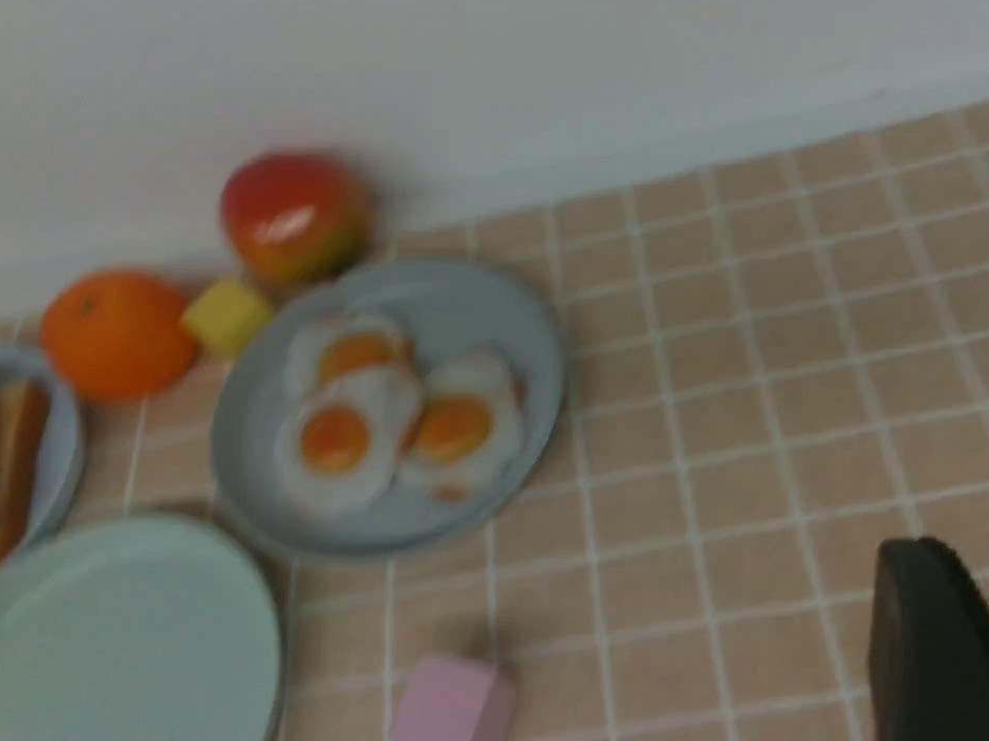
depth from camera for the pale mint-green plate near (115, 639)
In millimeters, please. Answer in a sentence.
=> The range from the camera to the pale mint-green plate near (115, 639) is 457 millimeters.
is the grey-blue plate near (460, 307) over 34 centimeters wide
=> No.
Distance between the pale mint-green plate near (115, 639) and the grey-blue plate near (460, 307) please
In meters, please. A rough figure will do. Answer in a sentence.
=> As the crow flies, the pale mint-green plate near (115, 639) to the grey-blue plate near (460, 307) is 0.24 meters.
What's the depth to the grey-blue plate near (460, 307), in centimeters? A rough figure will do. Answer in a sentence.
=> The grey-blue plate near (460, 307) is at a depth of 53 centimeters.
